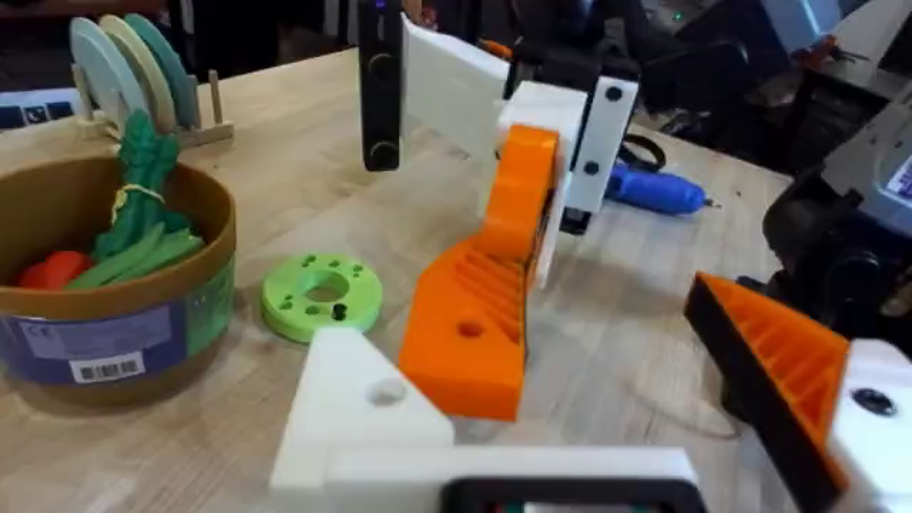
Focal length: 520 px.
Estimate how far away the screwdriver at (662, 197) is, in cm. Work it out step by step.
Real size ≈ 4.3 cm
Endpoints: (659, 210), (668, 175)
Apparent size = √((668 − 659)² + (210 − 175)²) = 36 px
Distance from the camera = focal length × real size / apparent size = 520 × 4.3 / 36 = 62.1 cm
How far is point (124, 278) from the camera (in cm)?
26.5
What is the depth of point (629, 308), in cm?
47.1
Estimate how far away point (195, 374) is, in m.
0.325
